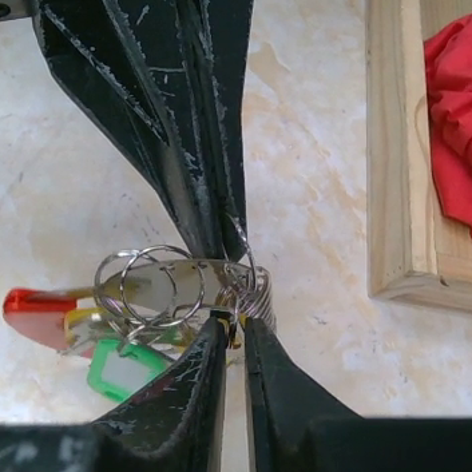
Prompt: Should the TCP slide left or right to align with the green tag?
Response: Left.

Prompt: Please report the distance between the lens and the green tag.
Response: About 16.9 cm.

